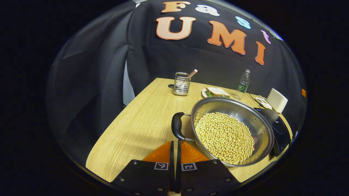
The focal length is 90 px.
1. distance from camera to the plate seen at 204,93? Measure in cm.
46.4 centimetres.
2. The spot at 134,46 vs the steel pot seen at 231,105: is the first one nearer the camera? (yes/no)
No.
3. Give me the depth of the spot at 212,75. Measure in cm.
65.5 centimetres.
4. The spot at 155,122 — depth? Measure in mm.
245 millimetres.
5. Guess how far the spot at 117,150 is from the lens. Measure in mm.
136 millimetres.
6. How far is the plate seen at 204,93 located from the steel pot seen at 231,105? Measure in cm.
19.7 centimetres.
